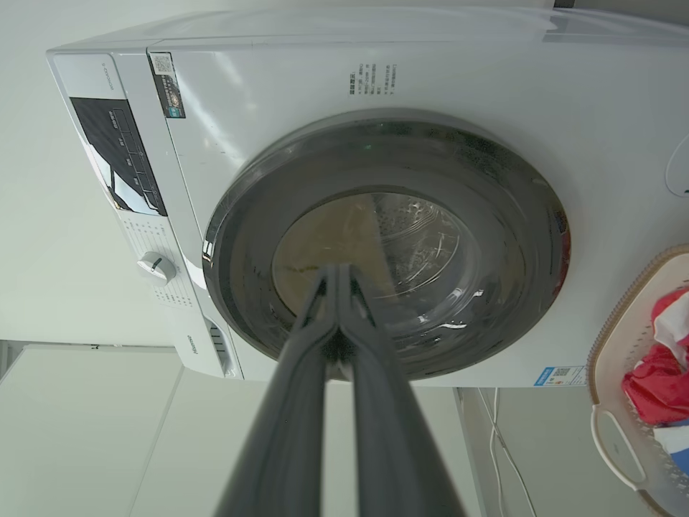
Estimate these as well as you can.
I want to know how far the spot at (661, 209) is from the camera. Use m.
The depth is 0.452 meters.
Estimate the true distance between the spot at (274, 210) and the spot at (178, 375). Use m.
The distance is about 1.380 meters.
I want to know how far the spot at (609, 95) is from the camera. Use m.
About 0.366 meters.
